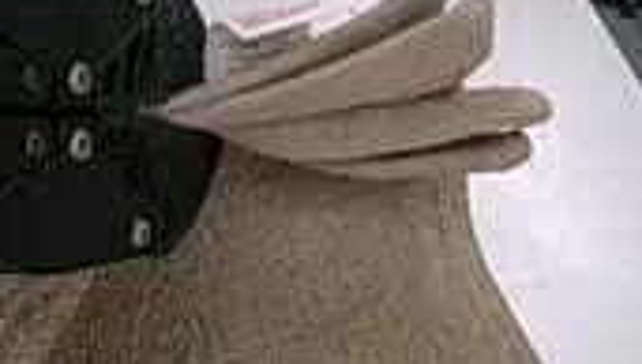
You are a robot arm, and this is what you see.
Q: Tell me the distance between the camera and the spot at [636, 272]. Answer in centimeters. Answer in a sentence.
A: It's 34.4 cm away.
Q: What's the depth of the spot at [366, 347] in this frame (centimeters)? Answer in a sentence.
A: That's 26.8 cm.
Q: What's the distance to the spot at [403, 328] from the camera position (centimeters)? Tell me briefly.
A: 27.6 cm, roughly.
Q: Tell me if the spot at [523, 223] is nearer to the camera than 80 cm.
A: Yes.
